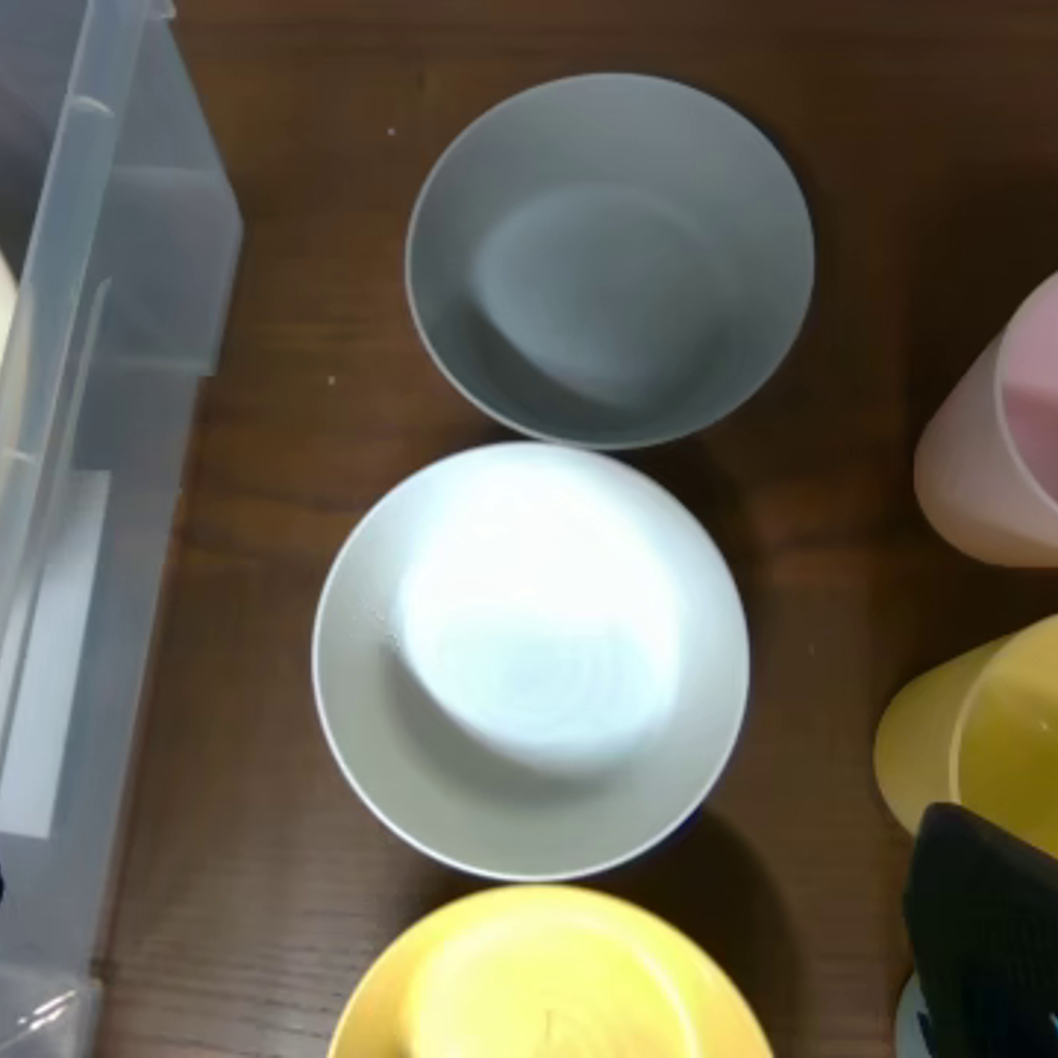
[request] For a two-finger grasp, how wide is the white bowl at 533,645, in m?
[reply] 0.12
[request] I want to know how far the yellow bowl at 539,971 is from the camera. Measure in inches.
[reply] 11
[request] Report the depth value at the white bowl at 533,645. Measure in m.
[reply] 0.30
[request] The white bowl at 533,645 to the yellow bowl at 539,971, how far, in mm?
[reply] 98
